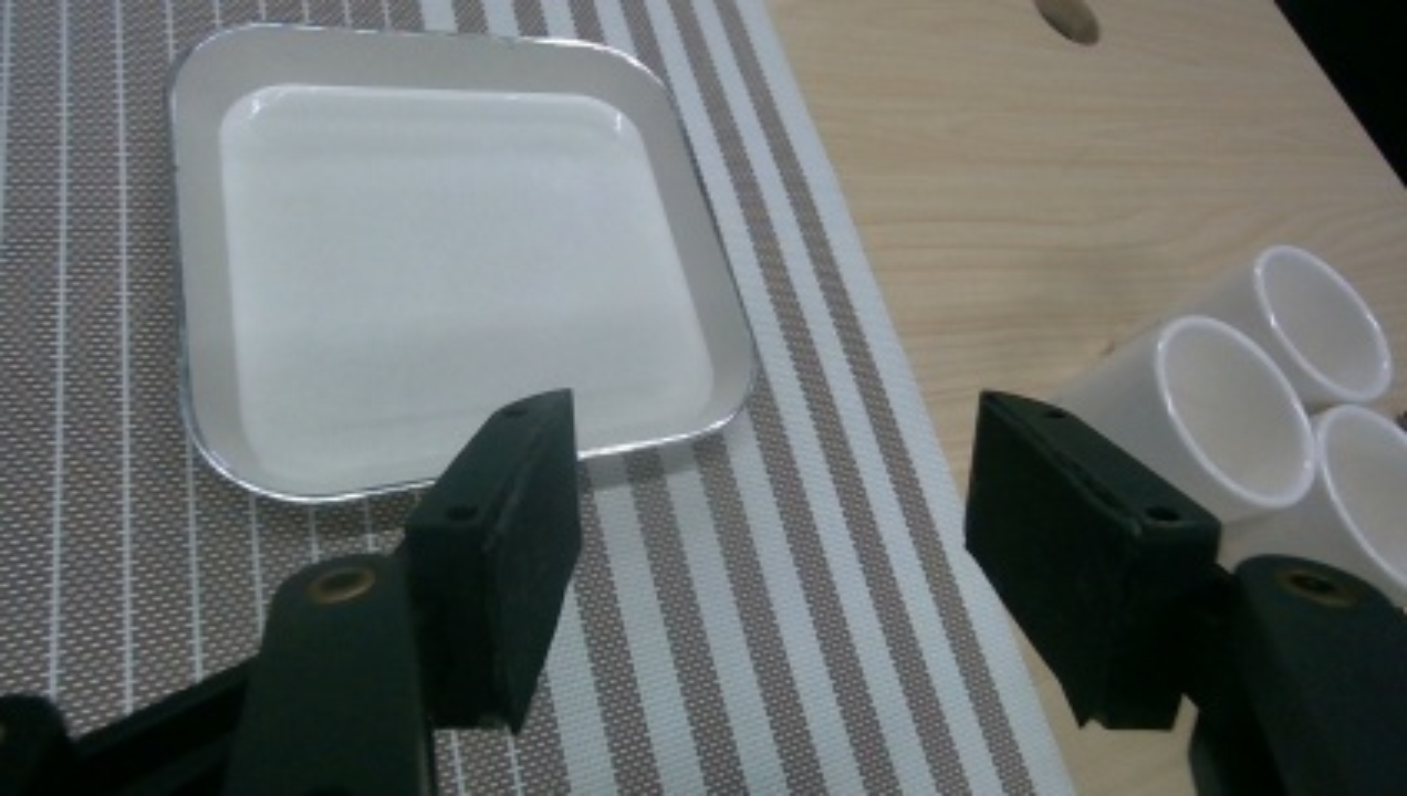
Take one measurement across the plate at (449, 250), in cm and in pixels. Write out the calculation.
Physical span ≈ 15.4 cm
Opposite edges: (179, 269), (716, 239)
Span in the image = √((716 − 179)² + (269 − 239)²) = 538 px
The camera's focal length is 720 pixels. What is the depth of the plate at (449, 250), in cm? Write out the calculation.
Distance = focal length × physical span ÷ span in the image = 720 × 15.4 ÷ 538 = 20.6 cm
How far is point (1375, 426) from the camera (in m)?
0.242
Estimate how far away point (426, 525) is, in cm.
7.0
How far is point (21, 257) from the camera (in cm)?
18.3
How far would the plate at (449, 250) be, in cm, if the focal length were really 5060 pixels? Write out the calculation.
Distance = focal length × physical span ÷ span in the image = 5060 × 15.4 ÷ 538 = 144.8 cm
